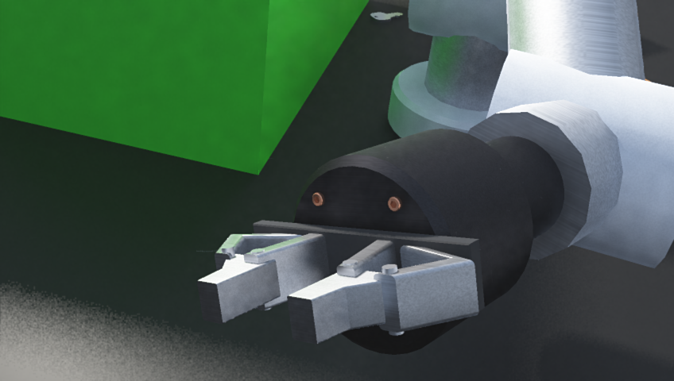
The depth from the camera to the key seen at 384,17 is eighty-three centimetres.
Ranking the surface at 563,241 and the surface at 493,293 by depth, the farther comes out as the surface at 563,241.
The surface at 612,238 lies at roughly thirty-nine centimetres from the camera.
